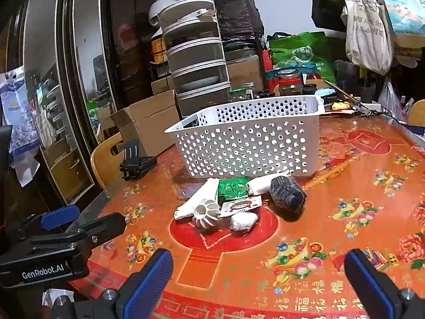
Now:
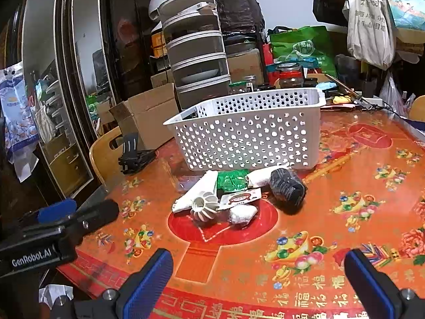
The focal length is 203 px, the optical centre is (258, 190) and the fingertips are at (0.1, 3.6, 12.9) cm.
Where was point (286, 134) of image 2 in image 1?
[285, 142]
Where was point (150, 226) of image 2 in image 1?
[153, 232]
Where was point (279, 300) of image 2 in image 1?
[280, 304]
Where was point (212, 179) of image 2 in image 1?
[214, 186]
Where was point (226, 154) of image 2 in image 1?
[226, 162]
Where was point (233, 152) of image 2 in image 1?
[234, 160]
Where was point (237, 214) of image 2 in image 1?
[238, 221]
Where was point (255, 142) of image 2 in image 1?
[256, 150]
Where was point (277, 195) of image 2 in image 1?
[277, 203]
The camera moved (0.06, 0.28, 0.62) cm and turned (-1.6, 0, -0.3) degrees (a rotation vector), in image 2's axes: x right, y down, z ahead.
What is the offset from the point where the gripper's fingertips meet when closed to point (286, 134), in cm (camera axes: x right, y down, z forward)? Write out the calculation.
In image 1: (285, 142)
Lens distortion: small
Without the rotation = (285, 142) rotated by (1.6, 0, 0.3) degrees = (285, 136)
Disparity in y = 136 − 134 = 2 px, too small to triangulate
Depth ≈ 30.8 cm
Right of the camera ≈ 4.3 cm
Down from the camera ≈ -8.8 cm
From the fingertips = (right, down, depth) − fingertips = (4.3, -8.8, 30.8) − (0.1, 3.6, 12.9) = (4.2, -12.4, 17.9) cm
Is that point where the fingertips would close? no
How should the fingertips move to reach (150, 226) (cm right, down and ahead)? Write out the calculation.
In image 1: (153, 232)
Lens distortion: too large to triangulate
Depth ≈ 30.3 cm
Right of the camera ≈ -18.1 cm
Down from the camera ≈ 6.0 cm
From the fingertips = (right, down, depth) − fingertips = (-18.1, 6.0, 30.3) − (0.1, 3.6, 12.9) = (-18.2, 2.4, 17.4) cm
Is that point where the fingertips would close? no
